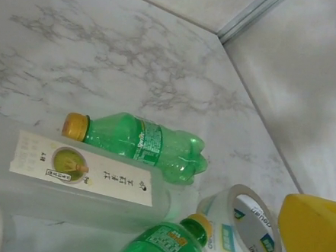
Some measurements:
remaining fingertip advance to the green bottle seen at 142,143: 17.3 centimeters
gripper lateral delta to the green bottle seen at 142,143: right by 1.2 centimeters
